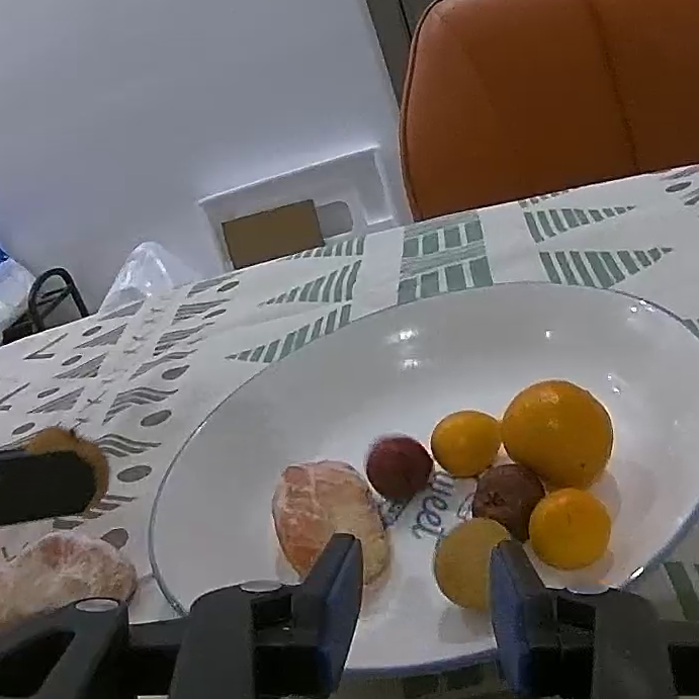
Prompt: How wide must the gripper open to fit around the similar fruit at pixel (554, 424)? (in cm)
Response: 3.8 cm

Prompt: Figure out whether the small yellow-green round fruit at pixel (464, 547) or the white plate at pixel (398, 369) is nearer the camera.
Response: the small yellow-green round fruit

Prompt: Between the small yellow-green round fruit at pixel (464, 547) and the white plate at pixel (398, 369), how far is it? (in cm)
Response: 12.6 cm

